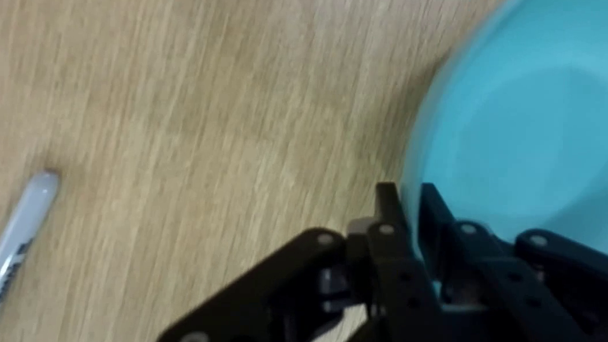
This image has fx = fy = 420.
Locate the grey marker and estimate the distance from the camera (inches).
(6, 259), 6.7 in
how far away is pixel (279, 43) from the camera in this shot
6.9 in.
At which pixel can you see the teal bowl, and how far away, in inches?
(537, 134), 7.5 in
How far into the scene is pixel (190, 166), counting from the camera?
7.1 in.
